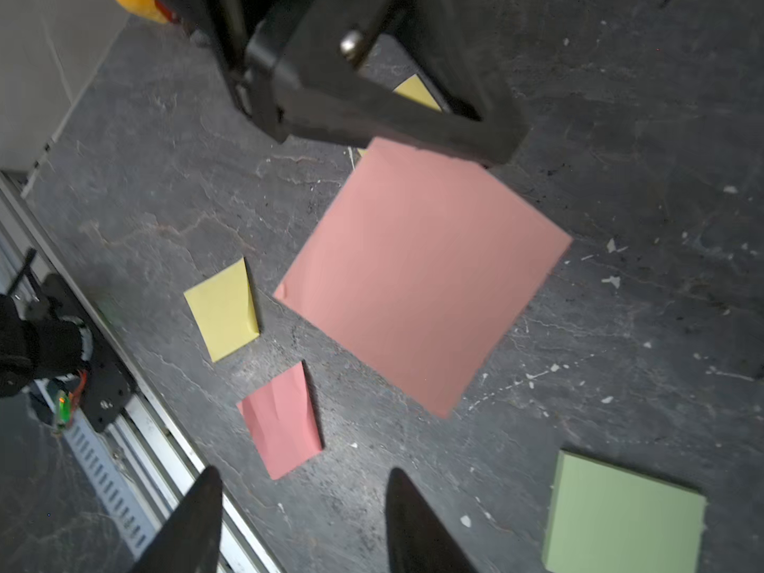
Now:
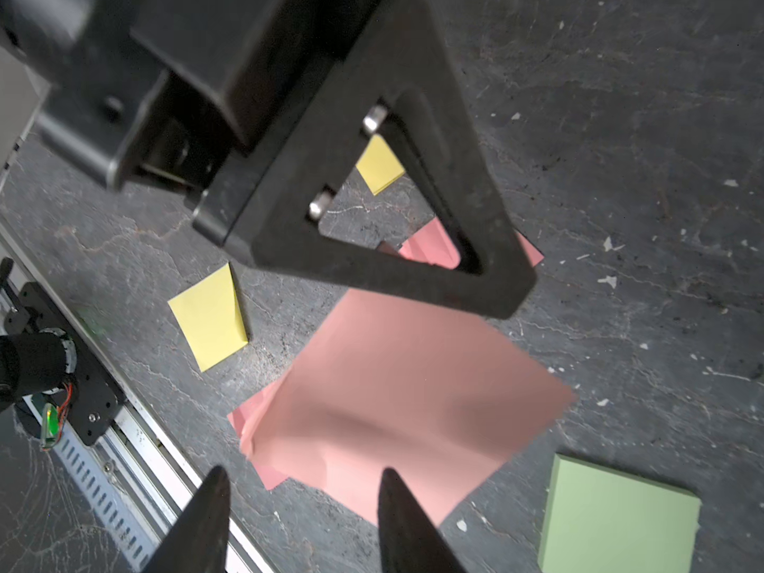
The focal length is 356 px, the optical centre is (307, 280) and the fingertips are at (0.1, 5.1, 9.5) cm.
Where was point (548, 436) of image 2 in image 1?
[552, 433]
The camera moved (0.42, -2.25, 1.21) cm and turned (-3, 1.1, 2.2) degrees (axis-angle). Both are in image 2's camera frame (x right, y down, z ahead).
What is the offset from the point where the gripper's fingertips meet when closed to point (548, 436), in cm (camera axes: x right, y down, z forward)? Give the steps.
Match in image 1: (552, 433)
Lens distortion: small
Corrected for the turn = (552, 433) rotated by (3, -1.1, -2.2) degrees = (542, 401)
Shift in y = 401 - 436 = -35 px
Pixels from centre = 401 - 280 = 121 px
Depth = (focal length · move down - pixels from centre · move ahead) / shift = (356 · (-2.25) - 121 · 1.21) / (-35) = (-801 - 146.41) / (-35) = -947.41 / (-35) = 27.1 cm
Right of the camera ≈ 18.4 cm
Down from the camera ≈ 11.1 cm
From the fingertips = (right, down, depth) - fingertips = (18.4, 11.1, 27.1) - (0.1, 5.1, 9.5) = (18.3, 6.0, 17.6) cm
Between the fingers? no
